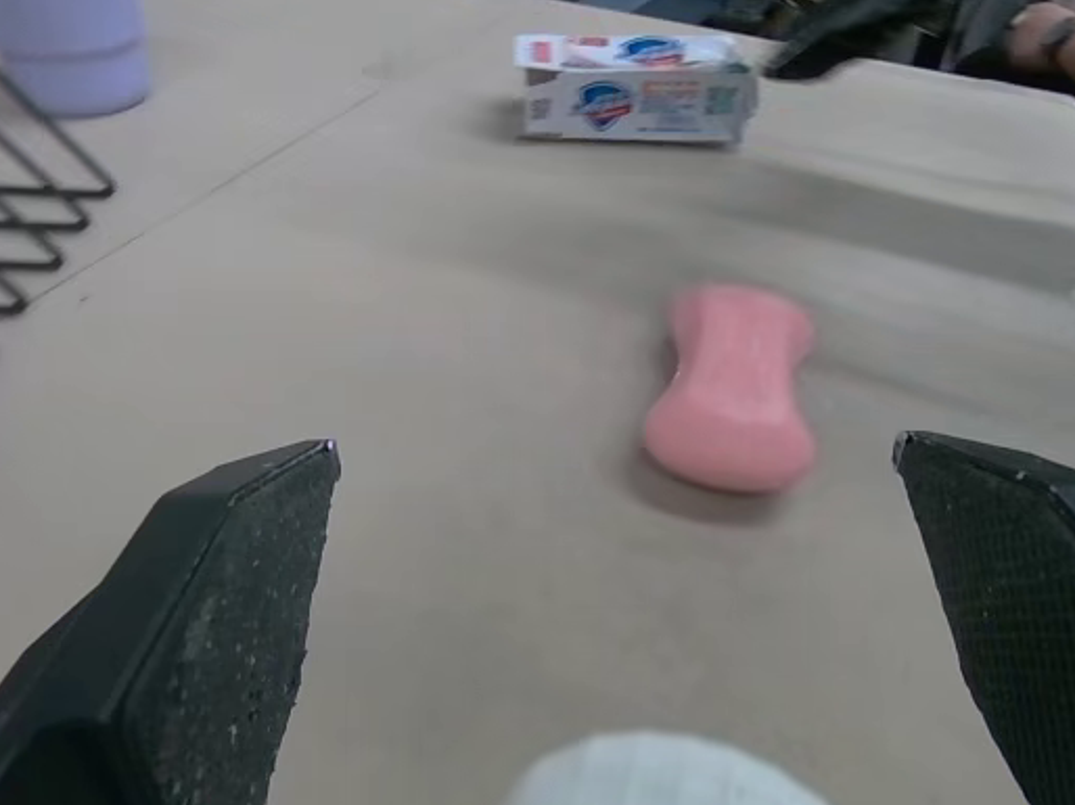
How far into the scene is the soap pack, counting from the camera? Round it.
42 cm
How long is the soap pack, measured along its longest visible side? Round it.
12 cm
